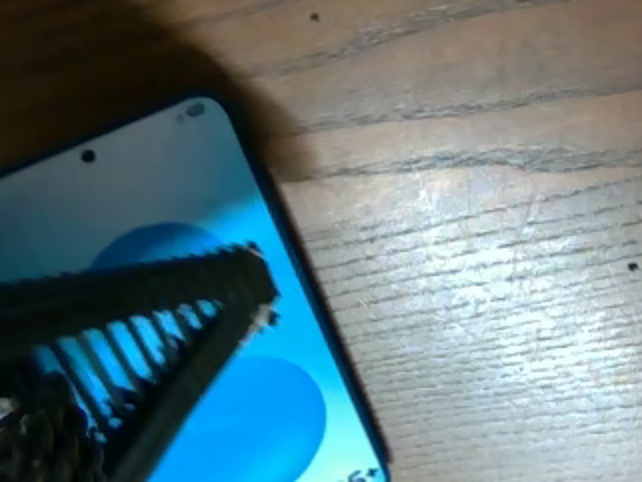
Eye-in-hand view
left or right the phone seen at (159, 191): left
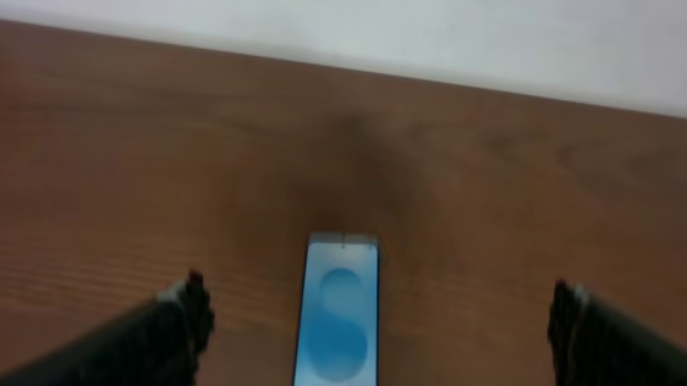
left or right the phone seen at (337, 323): left
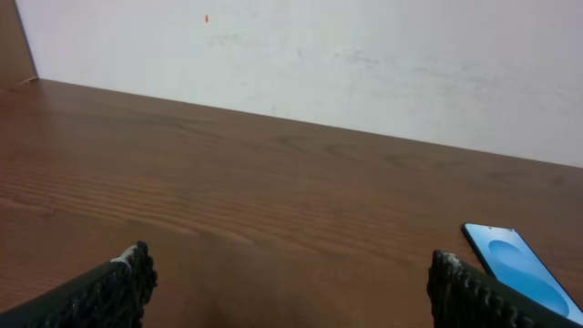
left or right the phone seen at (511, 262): right
